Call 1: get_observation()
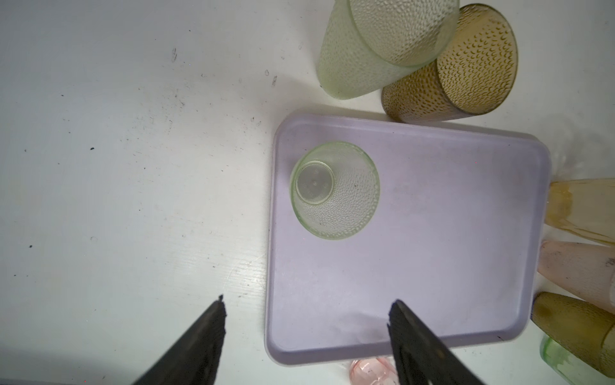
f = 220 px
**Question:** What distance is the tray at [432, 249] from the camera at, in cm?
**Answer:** 28 cm

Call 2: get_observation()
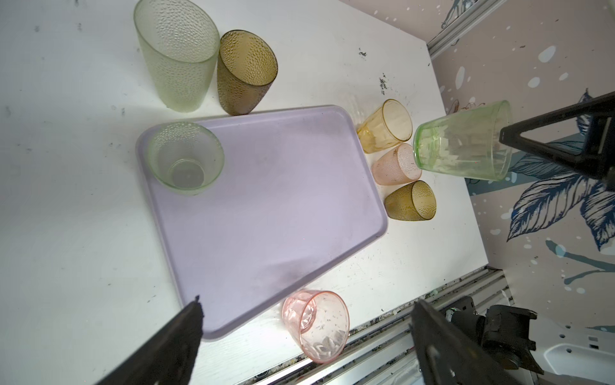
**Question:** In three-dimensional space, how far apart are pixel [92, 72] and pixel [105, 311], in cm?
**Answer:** 27 cm

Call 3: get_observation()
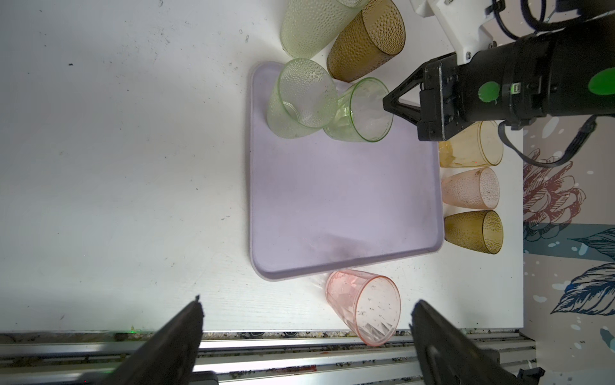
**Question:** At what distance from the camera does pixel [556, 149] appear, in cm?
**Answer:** 64 cm

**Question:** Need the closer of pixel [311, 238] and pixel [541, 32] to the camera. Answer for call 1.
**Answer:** pixel [311, 238]

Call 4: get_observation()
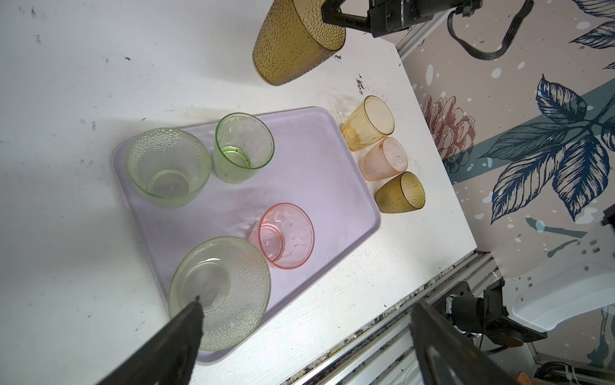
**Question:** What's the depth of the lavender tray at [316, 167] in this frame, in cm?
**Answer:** 42 cm

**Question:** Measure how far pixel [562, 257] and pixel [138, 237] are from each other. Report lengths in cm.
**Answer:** 56 cm

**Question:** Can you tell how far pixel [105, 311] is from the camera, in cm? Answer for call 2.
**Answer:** 23 cm

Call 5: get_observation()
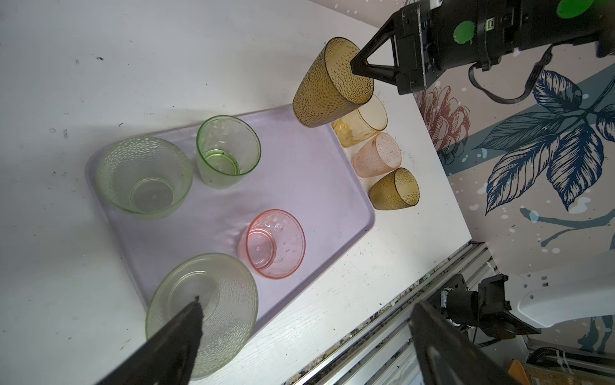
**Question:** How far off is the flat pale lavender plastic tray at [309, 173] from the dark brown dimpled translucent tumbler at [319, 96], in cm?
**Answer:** 16 cm

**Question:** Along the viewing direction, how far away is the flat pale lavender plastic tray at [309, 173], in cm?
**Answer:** 40 cm

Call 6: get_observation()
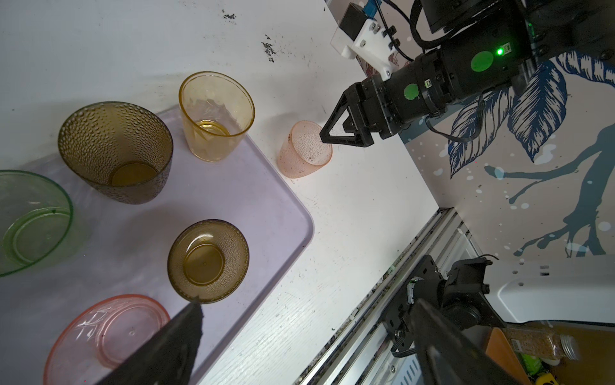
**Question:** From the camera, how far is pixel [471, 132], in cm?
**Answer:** 52 cm

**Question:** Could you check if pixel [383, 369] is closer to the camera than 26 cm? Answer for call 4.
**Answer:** no

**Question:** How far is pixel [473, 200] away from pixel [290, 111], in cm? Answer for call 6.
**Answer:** 53 cm

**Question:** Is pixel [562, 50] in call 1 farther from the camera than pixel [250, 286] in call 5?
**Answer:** yes

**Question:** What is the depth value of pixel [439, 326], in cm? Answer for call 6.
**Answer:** 8 cm

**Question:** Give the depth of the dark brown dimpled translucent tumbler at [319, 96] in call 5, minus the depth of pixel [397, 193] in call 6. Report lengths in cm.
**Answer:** -26 cm

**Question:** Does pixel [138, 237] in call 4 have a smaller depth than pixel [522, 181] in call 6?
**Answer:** yes

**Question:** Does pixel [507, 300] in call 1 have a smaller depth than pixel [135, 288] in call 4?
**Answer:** no

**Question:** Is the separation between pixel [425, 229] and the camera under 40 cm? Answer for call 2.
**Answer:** no

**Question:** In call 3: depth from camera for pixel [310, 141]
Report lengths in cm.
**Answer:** 32 cm

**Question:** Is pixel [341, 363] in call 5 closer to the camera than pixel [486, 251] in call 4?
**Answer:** yes

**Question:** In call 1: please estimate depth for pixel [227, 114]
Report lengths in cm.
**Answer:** 22 cm

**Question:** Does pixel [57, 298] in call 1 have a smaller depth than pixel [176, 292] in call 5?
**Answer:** no

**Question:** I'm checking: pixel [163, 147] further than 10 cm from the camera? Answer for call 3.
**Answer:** yes

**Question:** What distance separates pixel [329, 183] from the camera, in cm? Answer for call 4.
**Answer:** 42 cm

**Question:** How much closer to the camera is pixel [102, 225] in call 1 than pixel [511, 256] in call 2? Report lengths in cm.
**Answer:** 41 cm

